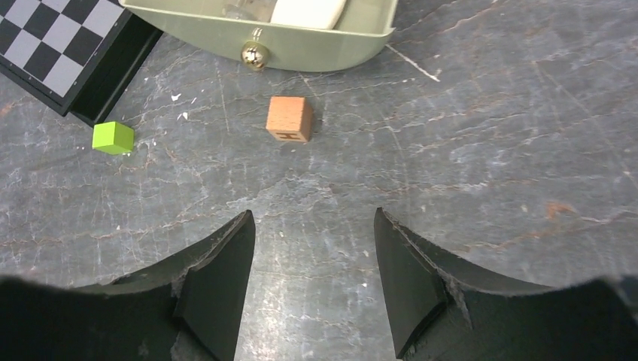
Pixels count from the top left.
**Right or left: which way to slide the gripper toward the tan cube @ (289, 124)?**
Looks like left.

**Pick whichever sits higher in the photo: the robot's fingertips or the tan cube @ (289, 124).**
The tan cube @ (289, 124) is higher in the photo.

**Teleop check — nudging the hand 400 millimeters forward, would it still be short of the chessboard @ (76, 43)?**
no

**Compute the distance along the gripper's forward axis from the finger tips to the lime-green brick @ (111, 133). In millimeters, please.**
That'd be 151 millimeters.

